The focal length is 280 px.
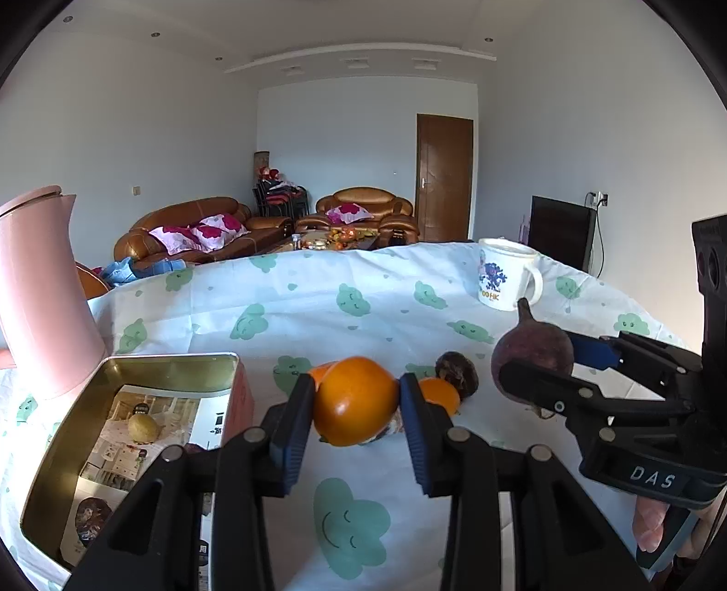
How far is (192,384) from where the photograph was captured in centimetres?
21.0

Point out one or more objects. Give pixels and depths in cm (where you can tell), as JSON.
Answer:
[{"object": "orange", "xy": [354, 401], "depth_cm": 10.2}, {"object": "counter", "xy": [319, 309], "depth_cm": 38.3}, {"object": "tin", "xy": [52, 456]}]

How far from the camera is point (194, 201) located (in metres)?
2.628

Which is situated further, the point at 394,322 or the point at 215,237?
the point at 215,237

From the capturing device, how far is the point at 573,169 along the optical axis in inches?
57.56

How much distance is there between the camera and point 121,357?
18.2 centimetres

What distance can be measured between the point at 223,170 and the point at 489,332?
13.348 ft

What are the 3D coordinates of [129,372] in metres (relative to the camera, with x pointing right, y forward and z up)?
(-0.221, 0.190, -0.069)

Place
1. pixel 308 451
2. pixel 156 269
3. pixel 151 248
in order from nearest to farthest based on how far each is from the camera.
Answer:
pixel 308 451 → pixel 156 269 → pixel 151 248

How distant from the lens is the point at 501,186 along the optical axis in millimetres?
2972

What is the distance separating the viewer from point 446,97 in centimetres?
346.0

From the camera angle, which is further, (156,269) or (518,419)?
(156,269)

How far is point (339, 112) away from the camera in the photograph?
12.242 ft

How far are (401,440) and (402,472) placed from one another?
29 millimetres

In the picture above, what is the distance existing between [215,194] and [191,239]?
1.523 m

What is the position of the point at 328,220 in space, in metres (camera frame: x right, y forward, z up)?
(-0.435, 3.438, 0.942)

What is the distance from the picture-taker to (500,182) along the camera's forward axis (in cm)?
300.6

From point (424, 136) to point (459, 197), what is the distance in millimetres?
1104
